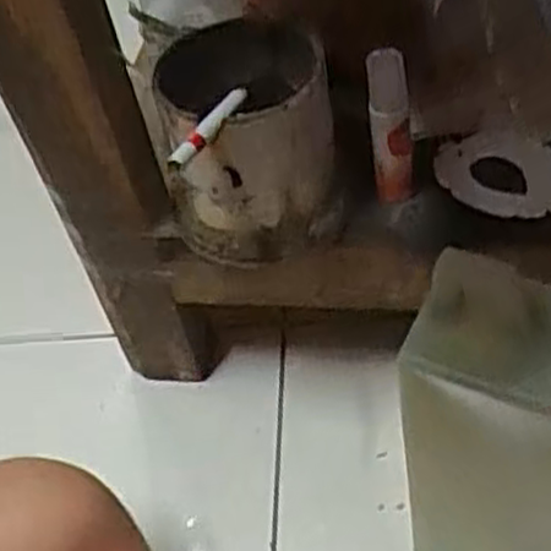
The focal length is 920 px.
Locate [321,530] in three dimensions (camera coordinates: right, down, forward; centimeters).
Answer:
(2.7, 14.9, 54.1)

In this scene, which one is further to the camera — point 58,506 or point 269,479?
point 269,479

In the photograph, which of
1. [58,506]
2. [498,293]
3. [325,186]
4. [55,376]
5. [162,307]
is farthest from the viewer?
[55,376]

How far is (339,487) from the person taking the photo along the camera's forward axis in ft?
1.782

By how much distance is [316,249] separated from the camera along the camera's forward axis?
0.473 metres

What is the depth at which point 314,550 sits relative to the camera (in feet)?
1.773

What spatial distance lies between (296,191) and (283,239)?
26 millimetres

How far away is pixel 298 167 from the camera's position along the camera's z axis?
44.1 cm

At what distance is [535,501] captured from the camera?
1.254 ft

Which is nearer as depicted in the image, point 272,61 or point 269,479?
point 272,61

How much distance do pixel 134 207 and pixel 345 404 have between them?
0.578 feet

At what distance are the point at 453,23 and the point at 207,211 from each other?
0.227 metres

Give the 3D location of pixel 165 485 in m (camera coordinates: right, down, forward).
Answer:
(-0.068, 0.130, 0.577)

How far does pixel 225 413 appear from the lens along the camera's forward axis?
1.906ft

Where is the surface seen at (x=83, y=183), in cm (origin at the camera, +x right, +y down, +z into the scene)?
(-10.0, -4.8, 48.5)

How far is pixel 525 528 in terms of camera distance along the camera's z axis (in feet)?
1.328

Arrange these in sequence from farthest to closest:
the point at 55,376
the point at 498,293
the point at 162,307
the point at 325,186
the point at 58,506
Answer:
the point at 55,376
the point at 162,307
the point at 325,186
the point at 58,506
the point at 498,293

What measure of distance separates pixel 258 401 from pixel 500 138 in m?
0.215

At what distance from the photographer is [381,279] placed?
499 mm

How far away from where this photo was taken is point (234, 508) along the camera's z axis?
557mm

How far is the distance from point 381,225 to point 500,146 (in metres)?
0.085

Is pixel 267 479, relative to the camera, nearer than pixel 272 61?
No

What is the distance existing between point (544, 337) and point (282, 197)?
6.16 inches
